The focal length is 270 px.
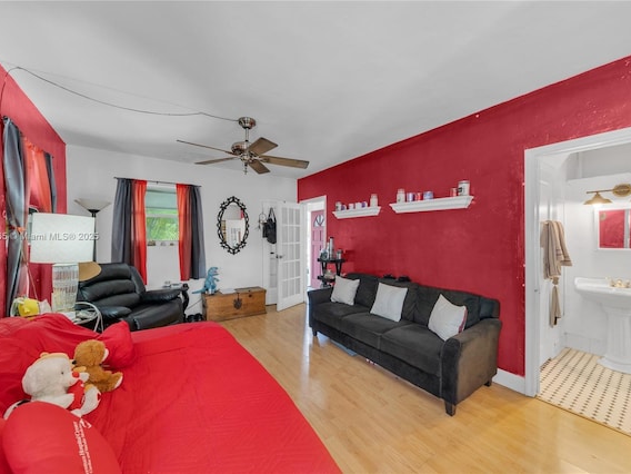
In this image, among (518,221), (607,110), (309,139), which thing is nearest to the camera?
(607,110)

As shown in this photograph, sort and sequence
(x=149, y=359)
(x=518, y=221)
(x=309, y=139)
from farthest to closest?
(x=309, y=139), (x=518, y=221), (x=149, y=359)

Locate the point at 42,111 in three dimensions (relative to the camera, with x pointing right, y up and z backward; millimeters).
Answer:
(-2613, 1196, -2519)

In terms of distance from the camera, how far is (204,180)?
4481 millimetres

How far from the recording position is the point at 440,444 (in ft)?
5.90

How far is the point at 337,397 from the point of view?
7.49ft

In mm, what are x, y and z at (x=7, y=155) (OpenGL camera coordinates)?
(-2063, 546, -1756)

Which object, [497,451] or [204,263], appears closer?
[497,451]

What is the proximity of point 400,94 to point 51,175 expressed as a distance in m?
3.44

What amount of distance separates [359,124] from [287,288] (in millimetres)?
3240

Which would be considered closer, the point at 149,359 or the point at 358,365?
the point at 149,359

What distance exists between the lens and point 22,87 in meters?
2.09

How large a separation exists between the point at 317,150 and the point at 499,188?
2.22 meters

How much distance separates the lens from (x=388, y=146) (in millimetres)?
3590

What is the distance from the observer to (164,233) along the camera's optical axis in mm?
4177

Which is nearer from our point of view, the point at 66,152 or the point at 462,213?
the point at 462,213

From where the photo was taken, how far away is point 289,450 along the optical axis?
935 millimetres

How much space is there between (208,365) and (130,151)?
11.9 ft

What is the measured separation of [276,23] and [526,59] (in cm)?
168

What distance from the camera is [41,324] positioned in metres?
1.39

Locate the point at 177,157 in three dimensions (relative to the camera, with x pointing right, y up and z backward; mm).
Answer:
(-2095, 1200, -4005)

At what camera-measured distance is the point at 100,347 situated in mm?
1350

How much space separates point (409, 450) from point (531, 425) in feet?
3.26
